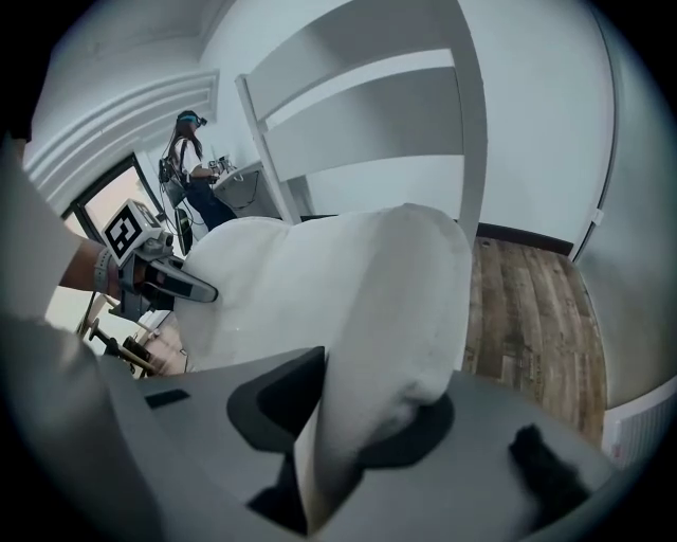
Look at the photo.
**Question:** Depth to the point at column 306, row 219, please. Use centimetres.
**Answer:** 185.3

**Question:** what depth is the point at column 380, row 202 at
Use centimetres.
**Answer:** 122.5

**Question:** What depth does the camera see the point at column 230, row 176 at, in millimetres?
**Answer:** 893

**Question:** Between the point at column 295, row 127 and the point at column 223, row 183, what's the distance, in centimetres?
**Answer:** 127.4

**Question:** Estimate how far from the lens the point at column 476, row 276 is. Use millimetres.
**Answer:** 696

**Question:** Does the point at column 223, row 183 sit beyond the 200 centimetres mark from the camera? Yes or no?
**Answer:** No.

